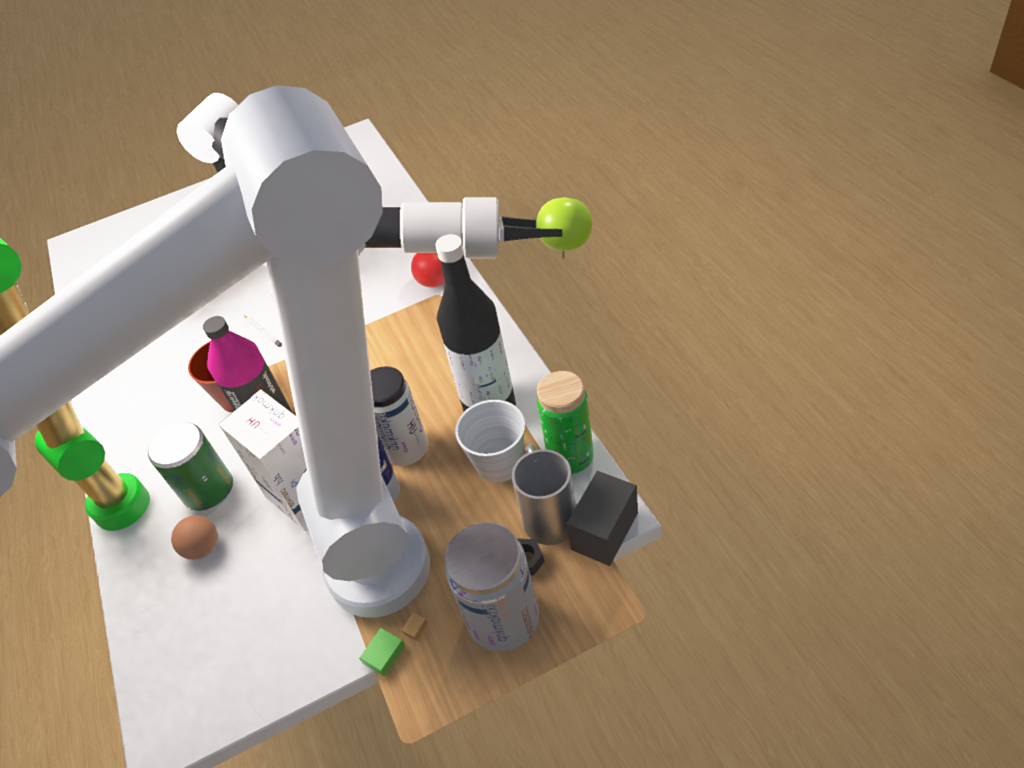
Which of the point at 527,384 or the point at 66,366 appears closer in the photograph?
the point at 66,366

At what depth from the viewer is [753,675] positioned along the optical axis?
1649 millimetres

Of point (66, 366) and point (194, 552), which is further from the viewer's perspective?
point (194, 552)

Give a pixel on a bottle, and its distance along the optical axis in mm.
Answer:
(471, 332), 1046 mm

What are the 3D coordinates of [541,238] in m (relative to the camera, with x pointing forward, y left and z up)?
(1.081, -0.037, 0.185)

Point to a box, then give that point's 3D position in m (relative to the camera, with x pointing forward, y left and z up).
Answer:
(603, 518), at (0.993, -0.107, -0.157)

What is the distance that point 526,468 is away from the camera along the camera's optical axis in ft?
3.380

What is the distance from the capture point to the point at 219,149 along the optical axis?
3.815 feet

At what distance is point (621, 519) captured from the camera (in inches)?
39.46

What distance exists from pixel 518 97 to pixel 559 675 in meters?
2.167

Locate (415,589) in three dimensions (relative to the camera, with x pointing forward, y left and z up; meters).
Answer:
(1.019, 0.116, -0.246)

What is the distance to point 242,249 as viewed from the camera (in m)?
0.649

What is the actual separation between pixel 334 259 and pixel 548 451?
43.6 centimetres

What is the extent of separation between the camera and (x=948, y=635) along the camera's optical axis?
1.647 meters

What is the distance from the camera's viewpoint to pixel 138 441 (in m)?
1.262

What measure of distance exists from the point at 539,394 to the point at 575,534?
0.171 meters

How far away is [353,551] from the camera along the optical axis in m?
0.921

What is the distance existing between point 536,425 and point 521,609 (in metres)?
0.321

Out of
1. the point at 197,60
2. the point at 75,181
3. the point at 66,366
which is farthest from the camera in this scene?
the point at 197,60
